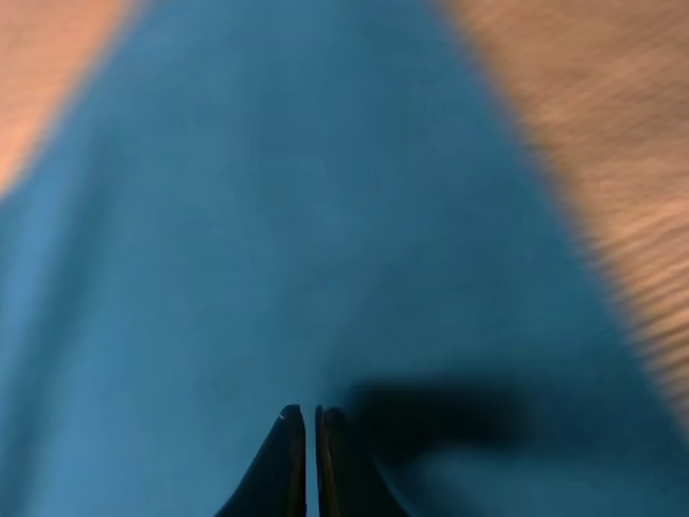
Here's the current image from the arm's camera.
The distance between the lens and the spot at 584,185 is 8.4 centimeters.
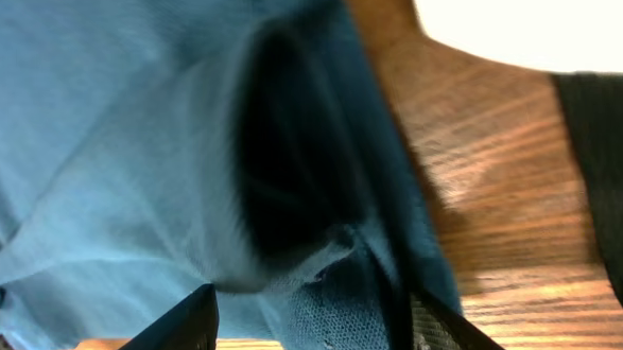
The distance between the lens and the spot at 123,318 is 25.3 centimeters.
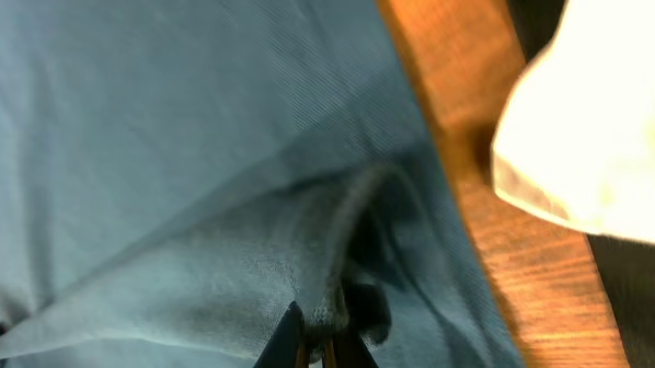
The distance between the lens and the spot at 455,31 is 9.3 centimeters.
